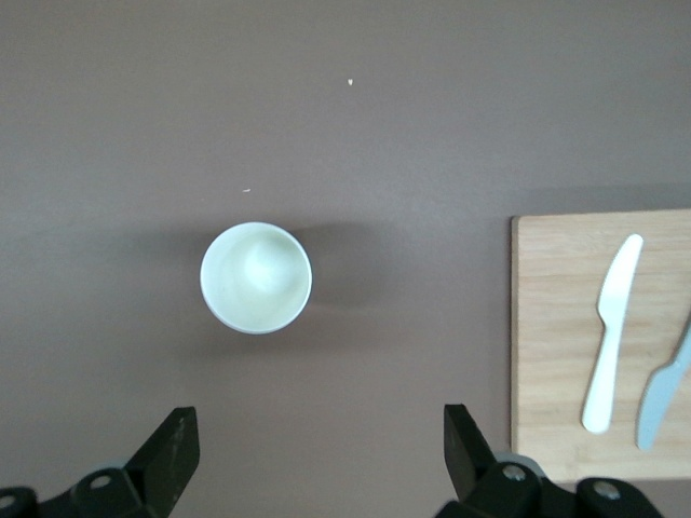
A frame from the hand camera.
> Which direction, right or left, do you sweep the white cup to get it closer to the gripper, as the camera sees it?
right
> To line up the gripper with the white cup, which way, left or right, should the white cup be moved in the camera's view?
right
